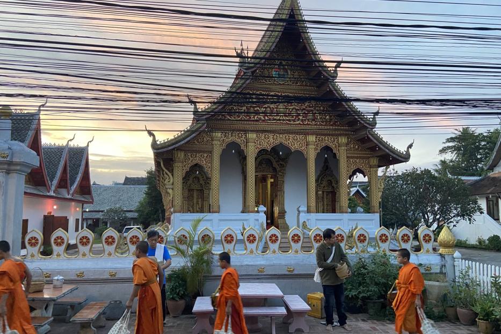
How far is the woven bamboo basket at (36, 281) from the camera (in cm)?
593.8
